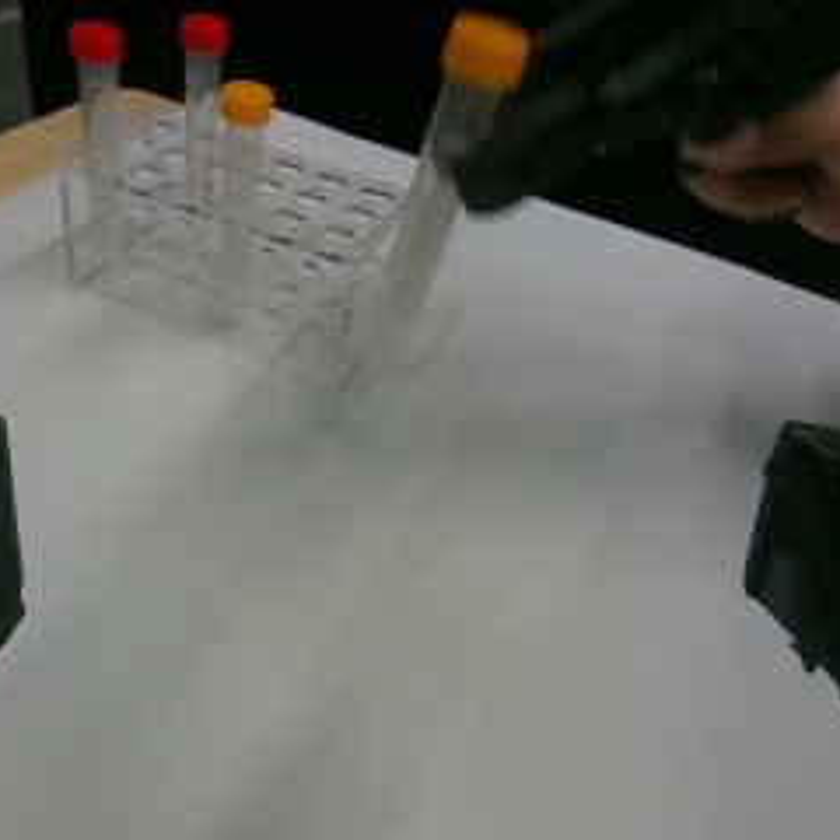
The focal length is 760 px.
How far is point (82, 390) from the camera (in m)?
0.343
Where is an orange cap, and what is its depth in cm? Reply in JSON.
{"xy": [484, 57], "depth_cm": 19.6}
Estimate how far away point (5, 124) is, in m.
1.911
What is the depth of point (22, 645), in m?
0.251
